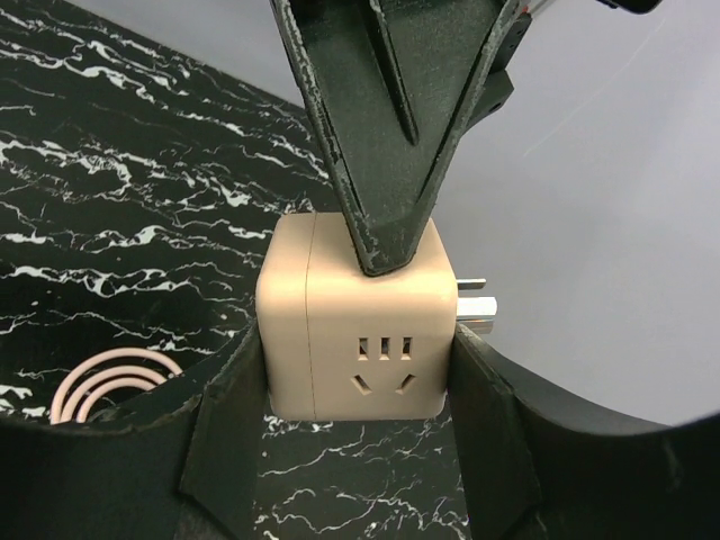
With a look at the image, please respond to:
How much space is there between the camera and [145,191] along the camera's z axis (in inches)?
19.65

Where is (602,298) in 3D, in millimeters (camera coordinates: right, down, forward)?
(337, 34, 619)

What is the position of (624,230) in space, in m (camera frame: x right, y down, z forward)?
(0.362, -0.062, 0.607)

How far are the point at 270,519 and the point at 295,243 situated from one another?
0.396m

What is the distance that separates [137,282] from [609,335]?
0.599m

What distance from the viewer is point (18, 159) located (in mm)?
422

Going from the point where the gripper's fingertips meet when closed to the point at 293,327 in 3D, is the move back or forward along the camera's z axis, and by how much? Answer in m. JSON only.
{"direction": "back", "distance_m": 0.025}

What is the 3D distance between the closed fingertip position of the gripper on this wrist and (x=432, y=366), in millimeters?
29

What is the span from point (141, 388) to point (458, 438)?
14.31 inches

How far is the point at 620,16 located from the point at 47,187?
0.779m

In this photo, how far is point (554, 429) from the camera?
0.216ft

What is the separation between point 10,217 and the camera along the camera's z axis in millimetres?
396

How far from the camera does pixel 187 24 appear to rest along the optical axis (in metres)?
0.651

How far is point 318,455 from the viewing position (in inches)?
19.76

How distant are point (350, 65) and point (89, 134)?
1.595ft

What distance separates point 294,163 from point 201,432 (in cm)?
65.0

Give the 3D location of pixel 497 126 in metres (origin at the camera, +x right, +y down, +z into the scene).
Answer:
(0.237, -0.264, 0.782)

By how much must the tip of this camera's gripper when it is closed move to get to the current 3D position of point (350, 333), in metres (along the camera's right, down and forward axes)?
(-0.002, -0.003, -0.024)

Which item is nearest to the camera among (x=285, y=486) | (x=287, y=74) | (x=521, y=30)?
(x=521, y=30)

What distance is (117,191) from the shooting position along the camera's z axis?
476 mm

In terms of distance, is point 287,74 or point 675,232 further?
point 287,74

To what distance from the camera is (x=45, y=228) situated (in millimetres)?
411

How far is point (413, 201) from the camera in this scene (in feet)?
0.385

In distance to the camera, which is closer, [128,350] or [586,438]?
[586,438]

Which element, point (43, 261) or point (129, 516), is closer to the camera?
point (129, 516)

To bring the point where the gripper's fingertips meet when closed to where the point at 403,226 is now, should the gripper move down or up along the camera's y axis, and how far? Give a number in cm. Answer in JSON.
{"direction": "up", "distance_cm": 3.2}

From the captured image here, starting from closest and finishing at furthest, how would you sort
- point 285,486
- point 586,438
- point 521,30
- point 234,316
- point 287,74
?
point 586,438 → point 521,30 → point 285,486 → point 234,316 → point 287,74
